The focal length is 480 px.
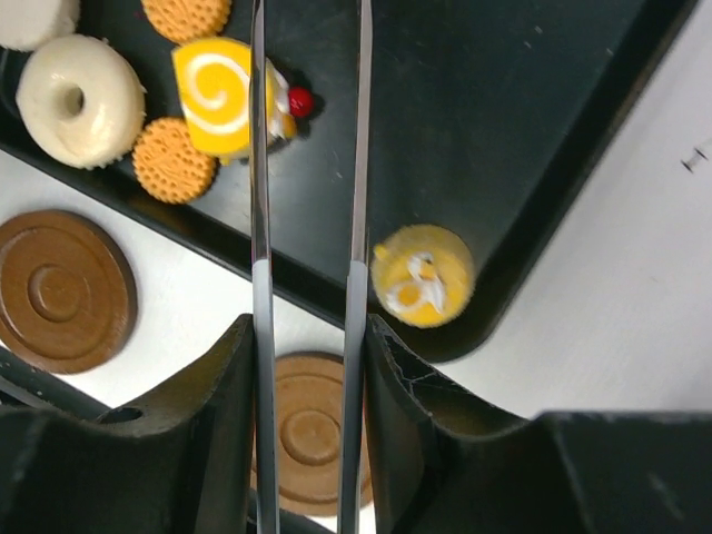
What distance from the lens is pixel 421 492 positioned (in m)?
0.068

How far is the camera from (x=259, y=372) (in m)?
0.124

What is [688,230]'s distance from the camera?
0.260m

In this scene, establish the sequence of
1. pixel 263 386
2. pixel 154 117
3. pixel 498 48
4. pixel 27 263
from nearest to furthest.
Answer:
pixel 263 386
pixel 498 48
pixel 154 117
pixel 27 263

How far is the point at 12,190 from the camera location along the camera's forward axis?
0.958 feet

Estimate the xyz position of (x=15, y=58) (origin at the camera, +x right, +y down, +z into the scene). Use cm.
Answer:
(-20.6, -12.6, 27.3)

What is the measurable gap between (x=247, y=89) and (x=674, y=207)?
224 millimetres

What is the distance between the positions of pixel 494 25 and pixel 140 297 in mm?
256

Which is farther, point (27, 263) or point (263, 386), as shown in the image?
point (27, 263)

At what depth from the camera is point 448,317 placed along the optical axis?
9.99 inches

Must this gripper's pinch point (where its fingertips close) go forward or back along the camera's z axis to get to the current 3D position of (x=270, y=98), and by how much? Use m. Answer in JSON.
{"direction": "forward", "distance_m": 0.086}

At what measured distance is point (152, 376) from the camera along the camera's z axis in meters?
0.309

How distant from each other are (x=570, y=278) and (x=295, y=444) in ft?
0.623

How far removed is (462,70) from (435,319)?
0.130 metres

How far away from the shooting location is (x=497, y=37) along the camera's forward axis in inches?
9.80

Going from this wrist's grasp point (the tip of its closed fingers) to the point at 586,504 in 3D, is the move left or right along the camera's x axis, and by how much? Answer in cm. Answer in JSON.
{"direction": "right", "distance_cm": 3.0}

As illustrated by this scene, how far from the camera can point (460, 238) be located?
0.267 m

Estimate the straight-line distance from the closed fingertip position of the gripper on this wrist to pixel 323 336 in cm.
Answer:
14.5

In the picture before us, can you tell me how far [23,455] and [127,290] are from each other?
284 millimetres

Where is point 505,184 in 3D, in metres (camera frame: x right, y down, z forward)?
(0.079, -0.044, 0.263)

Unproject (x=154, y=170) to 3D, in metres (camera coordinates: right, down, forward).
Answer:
(-0.117, -0.056, 0.269)

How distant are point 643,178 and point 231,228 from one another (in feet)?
0.730

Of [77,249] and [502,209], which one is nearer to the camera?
[502,209]

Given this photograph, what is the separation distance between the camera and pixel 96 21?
26.3 centimetres

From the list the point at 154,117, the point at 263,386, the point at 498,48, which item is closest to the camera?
the point at 263,386

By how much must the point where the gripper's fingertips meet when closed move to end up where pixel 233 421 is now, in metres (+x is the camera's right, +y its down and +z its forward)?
(-0.010, 0.014, -0.055)
